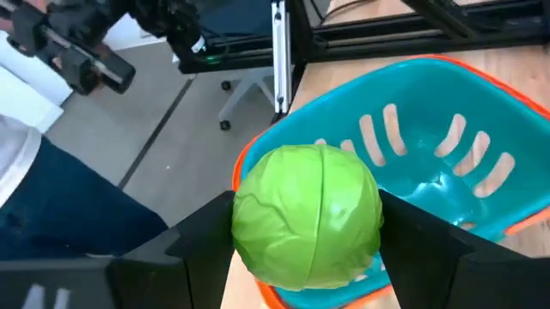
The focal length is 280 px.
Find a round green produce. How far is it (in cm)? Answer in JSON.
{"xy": [308, 209], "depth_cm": 8.2}
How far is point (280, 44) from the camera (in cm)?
40.6
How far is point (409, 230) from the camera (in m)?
0.08
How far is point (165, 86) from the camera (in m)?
2.47
